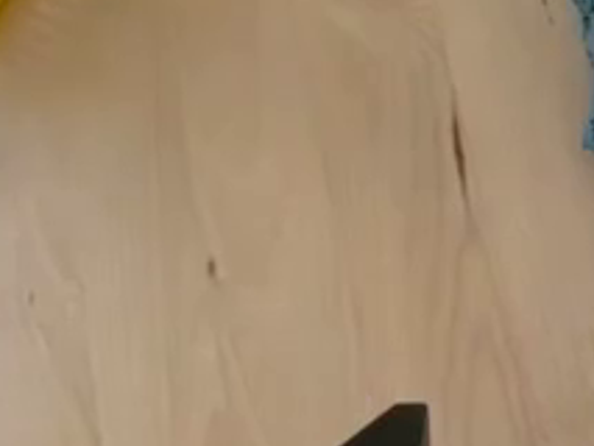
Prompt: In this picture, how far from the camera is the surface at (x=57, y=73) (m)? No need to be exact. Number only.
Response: 0.36

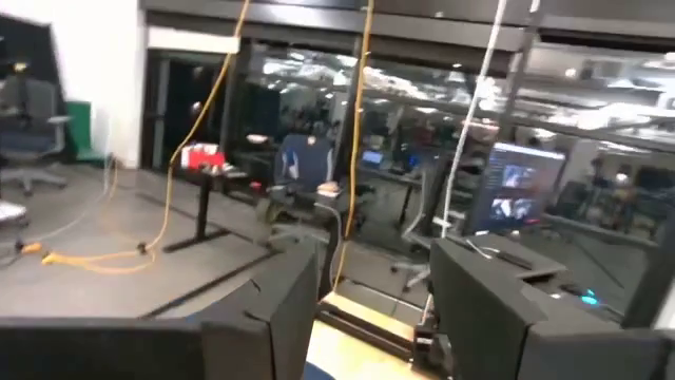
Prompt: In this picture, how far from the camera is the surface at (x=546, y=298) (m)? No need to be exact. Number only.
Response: 0.07

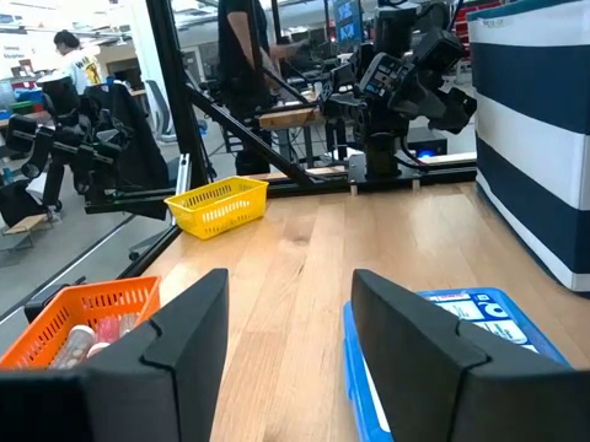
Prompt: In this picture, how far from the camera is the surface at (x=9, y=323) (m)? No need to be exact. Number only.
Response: 2.14

